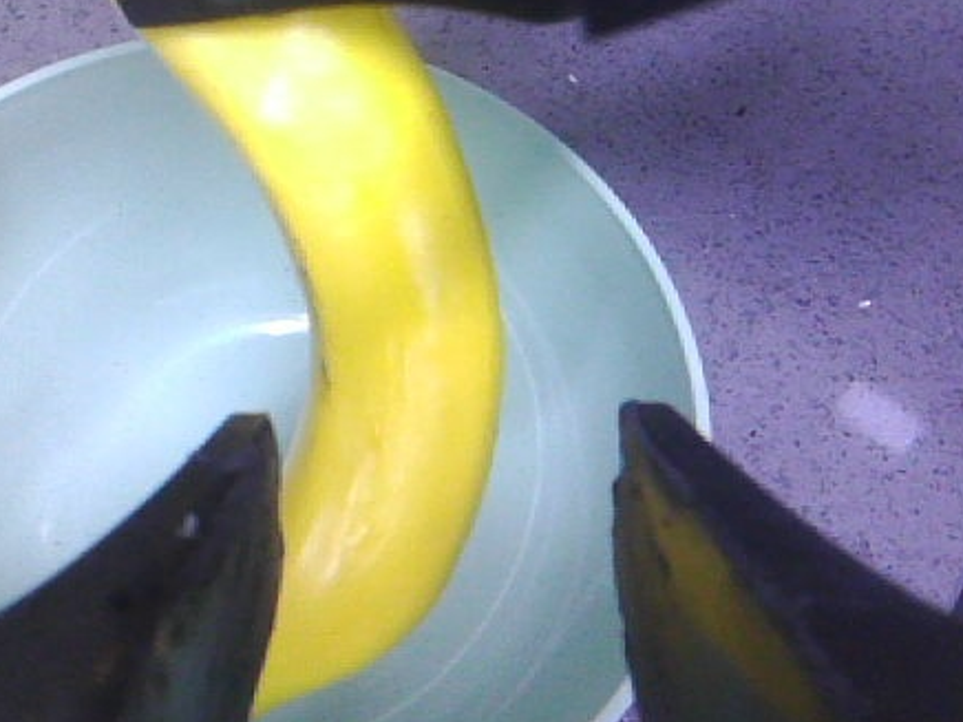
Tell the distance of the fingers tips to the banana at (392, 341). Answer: Looks like 54 mm.
